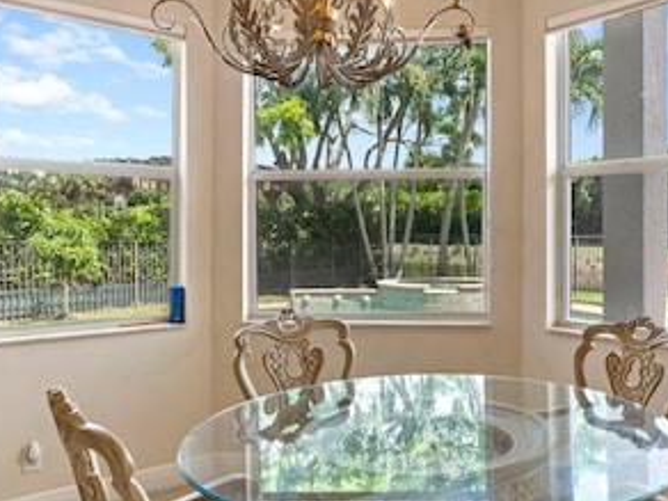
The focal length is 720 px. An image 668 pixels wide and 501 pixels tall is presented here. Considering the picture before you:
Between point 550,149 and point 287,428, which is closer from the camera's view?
point 287,428

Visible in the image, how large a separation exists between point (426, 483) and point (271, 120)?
2705 mm

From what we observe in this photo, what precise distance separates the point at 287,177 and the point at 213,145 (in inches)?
16.8

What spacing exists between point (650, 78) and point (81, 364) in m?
3.07

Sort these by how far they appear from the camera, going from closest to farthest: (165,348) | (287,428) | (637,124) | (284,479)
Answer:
(284,479)
(287,428)
(637,124)
(165,348)

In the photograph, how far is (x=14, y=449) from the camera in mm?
3516

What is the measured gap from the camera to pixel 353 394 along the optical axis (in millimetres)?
2618

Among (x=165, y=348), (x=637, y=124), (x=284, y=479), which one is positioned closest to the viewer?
(x=284, y=479)

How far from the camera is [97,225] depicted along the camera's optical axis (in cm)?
379

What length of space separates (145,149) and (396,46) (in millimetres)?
1962

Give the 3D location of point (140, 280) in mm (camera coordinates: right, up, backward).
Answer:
(-988, -148, -3913)

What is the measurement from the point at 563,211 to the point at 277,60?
2.03m

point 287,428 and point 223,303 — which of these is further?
point 223,303

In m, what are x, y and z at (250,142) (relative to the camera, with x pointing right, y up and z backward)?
(-0.44, 0.60, -4.02)

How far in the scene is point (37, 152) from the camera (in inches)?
142

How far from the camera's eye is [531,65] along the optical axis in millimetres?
3635

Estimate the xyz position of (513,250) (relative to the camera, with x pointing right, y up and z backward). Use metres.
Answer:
(0.96, 0.00, -3.73)

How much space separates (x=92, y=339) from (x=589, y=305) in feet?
8.14

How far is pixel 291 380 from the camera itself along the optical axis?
303 cm

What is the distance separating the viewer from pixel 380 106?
3.91m

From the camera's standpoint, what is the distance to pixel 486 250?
3.80 metres

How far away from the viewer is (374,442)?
2.04m
